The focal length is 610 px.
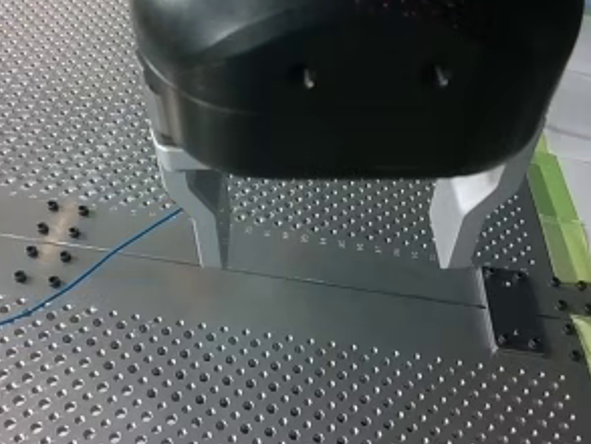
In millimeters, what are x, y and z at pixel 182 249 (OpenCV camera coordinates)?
(-112, 27, 606)

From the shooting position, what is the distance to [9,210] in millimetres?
602

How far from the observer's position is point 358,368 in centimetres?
54.9

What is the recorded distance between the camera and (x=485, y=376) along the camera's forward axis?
0.566 m

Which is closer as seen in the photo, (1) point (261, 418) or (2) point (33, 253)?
(1) point (261, 418)

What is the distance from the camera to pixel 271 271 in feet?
1.989

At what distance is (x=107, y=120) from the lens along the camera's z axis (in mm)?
714

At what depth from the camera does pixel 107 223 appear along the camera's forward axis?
0.612 metres

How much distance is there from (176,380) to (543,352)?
1.143ft

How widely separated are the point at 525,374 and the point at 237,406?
273mm

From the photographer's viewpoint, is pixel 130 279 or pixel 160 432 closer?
pixel 160 432

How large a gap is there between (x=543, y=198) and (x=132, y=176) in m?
0.486

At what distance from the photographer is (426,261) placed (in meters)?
0.650

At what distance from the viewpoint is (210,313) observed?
56.1 cm

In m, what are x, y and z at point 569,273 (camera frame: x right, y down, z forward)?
(0.298, 0.056, 0.673)

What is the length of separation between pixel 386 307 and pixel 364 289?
0.028 metres
